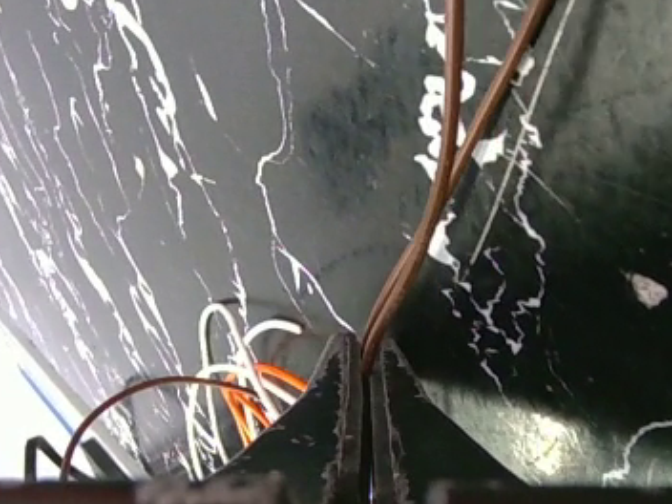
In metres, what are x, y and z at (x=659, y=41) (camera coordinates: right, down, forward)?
(0.033, -0.022, 0.075)

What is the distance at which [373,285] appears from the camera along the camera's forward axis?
143 millimetres

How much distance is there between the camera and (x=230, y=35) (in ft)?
0.46

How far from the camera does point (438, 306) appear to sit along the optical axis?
0.13 m

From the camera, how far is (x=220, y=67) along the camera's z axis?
149 mm

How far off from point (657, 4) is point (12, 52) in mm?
234

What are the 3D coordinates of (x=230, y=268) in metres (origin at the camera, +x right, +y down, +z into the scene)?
(-0.027, 0.004, 0.195)

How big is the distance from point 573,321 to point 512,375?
0.02m

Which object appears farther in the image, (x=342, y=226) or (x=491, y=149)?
(x=342, y=226)

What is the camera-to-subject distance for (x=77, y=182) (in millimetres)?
269

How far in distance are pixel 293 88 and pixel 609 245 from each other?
0.211ft

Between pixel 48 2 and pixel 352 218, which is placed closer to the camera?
pixel 352 218

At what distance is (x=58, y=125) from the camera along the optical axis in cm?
25.2

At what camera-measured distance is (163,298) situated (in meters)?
0.25

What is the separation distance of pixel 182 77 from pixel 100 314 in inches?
7.94

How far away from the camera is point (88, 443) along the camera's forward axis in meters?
0.56

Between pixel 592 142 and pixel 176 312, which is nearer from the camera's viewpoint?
pixel 592 142

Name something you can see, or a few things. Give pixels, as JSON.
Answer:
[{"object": "brown cable", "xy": [449, 73]}]
